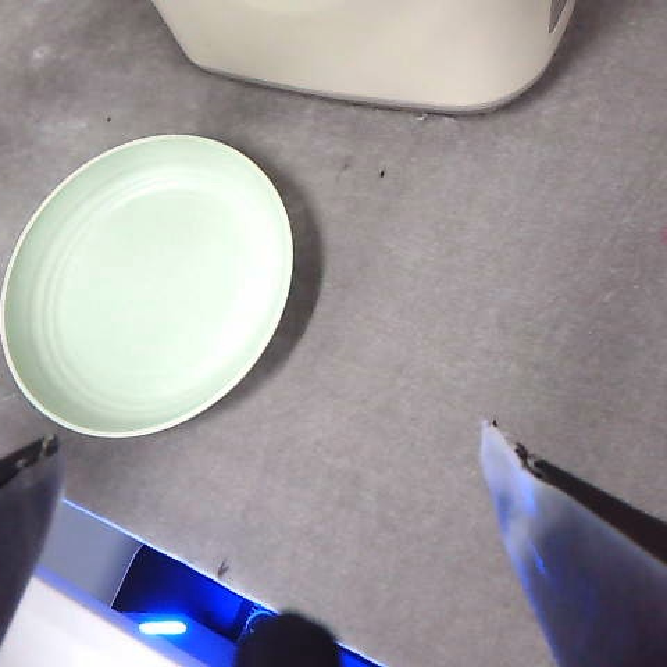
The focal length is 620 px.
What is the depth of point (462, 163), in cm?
36.6
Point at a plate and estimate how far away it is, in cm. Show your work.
Position in the image: (147, 278)
Edge pixels: (30, 401), (261, 171)
Span in pixels = √((261 − 30)² + (401 − 171)²) = 326 px
Real span ≈ 19.5 cm
Distance = focal length × real span ÷ span in pixels = 620 × 19.5 ÷ 326 = 37.1 cm
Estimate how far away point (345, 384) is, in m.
0.347
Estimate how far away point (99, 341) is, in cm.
39.7
